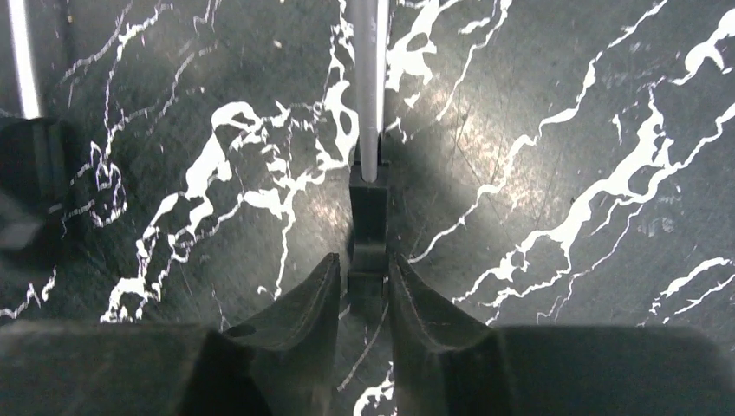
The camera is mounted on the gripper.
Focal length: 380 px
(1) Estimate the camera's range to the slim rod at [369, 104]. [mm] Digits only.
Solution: 147
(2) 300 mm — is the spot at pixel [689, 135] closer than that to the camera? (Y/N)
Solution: Y
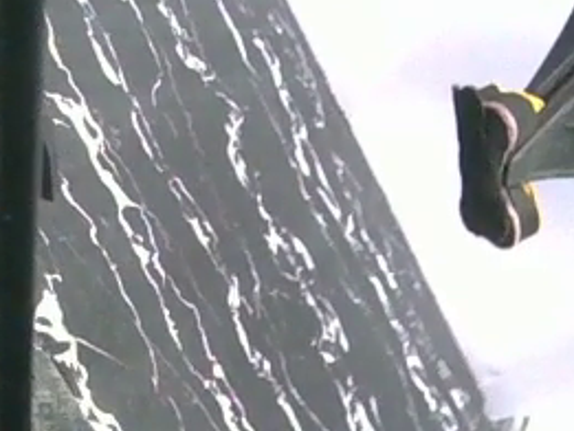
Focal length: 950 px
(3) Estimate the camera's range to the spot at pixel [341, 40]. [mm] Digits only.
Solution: 869
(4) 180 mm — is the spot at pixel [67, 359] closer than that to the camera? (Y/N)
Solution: N
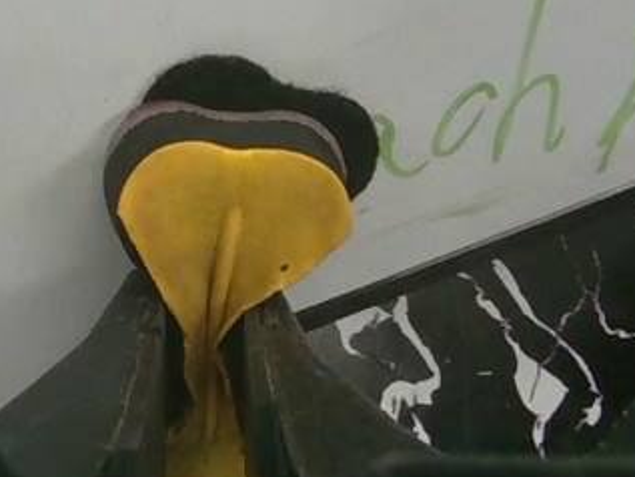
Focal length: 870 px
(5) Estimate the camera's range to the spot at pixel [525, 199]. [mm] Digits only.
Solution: 163
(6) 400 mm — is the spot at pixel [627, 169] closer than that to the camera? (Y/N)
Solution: Y
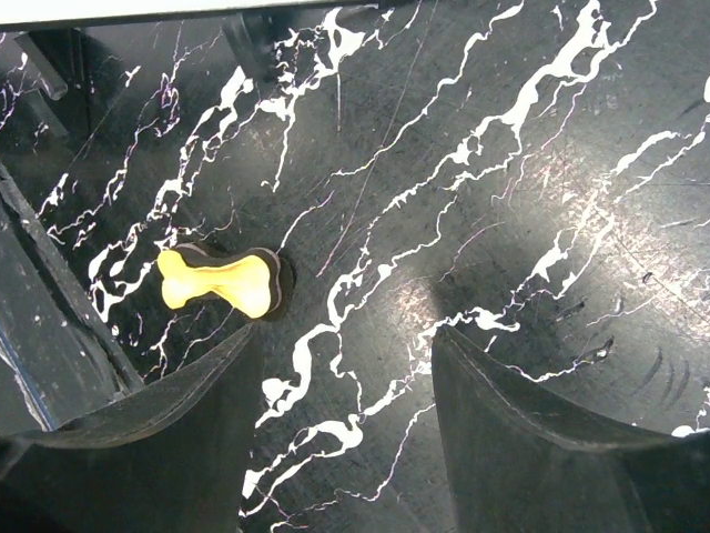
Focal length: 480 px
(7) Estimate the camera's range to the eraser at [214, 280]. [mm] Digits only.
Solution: 259
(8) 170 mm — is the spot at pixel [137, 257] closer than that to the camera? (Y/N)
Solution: N
